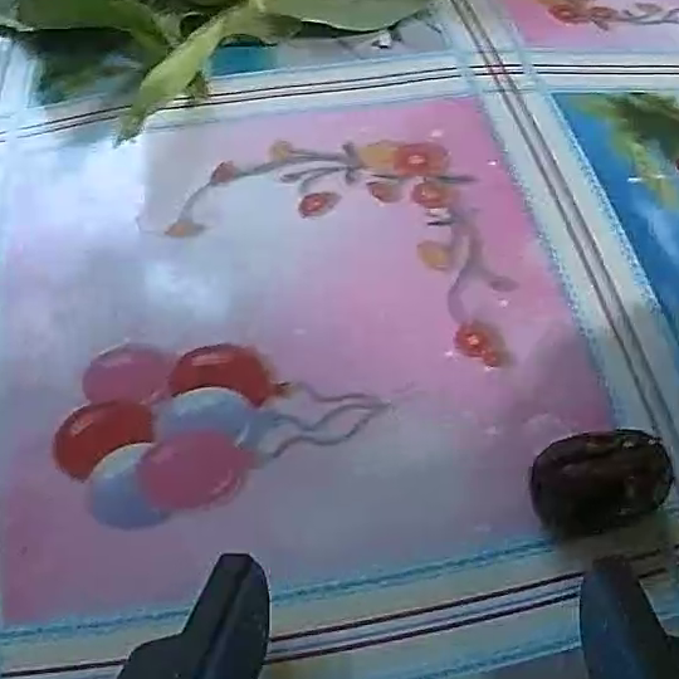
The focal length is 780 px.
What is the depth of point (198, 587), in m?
0.12
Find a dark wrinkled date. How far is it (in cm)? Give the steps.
Position in the image: (610, 477)
Edge pixels: (589, 433), (612, 527)
Size in the image = √((612 − 589)² + (527 − 433)²) = 97 px
Actual size ≈ 1.6 cm
Distance from the camera = focal length × actual size / size in the image = 780 × 1.6 / 97 = 12.9 cm
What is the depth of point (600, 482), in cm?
12.4
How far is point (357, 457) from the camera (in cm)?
13.7
